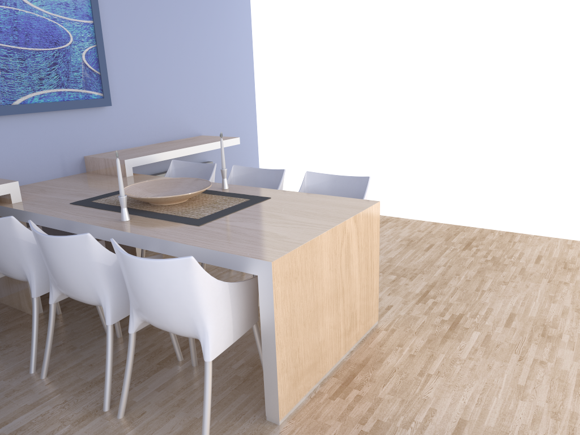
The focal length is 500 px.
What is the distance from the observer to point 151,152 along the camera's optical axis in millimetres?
3867

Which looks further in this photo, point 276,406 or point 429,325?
point 429,325

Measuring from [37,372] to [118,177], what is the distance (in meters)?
1.06

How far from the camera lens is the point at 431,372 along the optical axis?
238 centimetres

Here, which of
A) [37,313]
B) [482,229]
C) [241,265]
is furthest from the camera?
[482,229]

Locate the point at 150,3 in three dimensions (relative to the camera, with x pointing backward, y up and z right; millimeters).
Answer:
(-4126, 1761, -1142)

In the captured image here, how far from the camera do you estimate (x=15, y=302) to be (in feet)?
10.5

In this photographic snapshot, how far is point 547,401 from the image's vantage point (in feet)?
7.06

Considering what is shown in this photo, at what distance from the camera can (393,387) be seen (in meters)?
2.29

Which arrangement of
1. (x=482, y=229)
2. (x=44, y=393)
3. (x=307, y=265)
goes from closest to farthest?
(x=307, y=265)
(x=44, y=393)
(x=482, y=229)

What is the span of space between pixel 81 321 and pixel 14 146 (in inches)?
50.4

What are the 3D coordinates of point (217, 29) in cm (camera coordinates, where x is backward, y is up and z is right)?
(-481, 180, -70)

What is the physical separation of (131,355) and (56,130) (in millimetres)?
2129

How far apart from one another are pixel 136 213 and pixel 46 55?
1.57m

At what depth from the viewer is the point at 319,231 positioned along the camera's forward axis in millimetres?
2202

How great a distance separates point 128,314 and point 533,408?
180 cm

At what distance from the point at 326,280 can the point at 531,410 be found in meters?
1.01

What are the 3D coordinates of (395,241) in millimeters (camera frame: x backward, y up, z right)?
(-4216, -197, 882)

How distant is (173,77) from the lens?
174 inches

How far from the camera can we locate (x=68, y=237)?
206cm

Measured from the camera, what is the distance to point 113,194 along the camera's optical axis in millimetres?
3030

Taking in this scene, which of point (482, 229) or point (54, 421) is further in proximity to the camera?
point (482, 229)

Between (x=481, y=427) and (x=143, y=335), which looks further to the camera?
(x=143, y=335)
